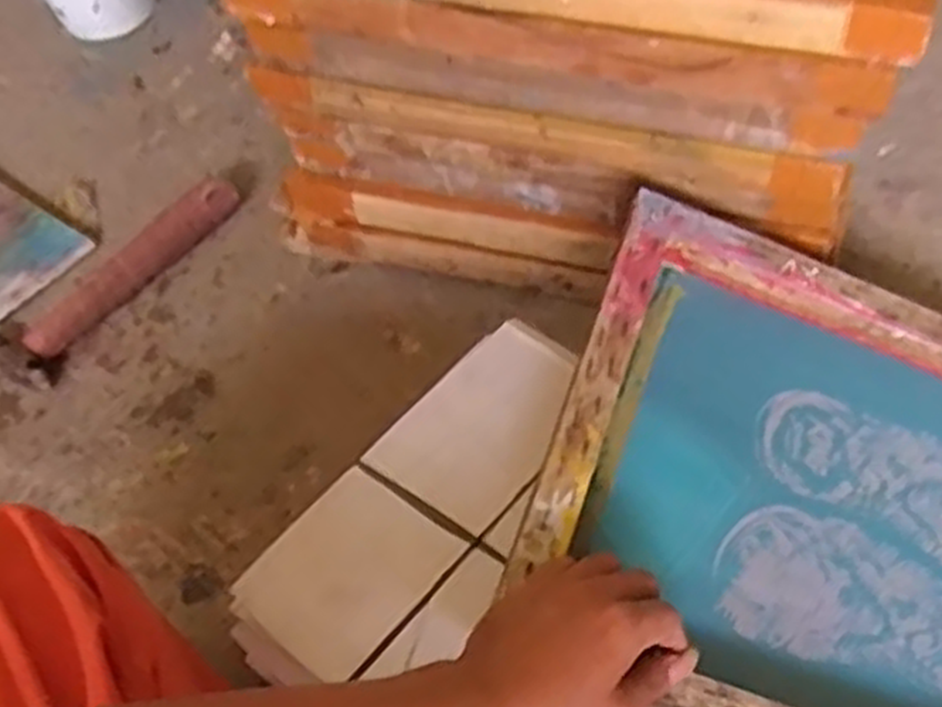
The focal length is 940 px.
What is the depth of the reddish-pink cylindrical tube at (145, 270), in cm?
90.2
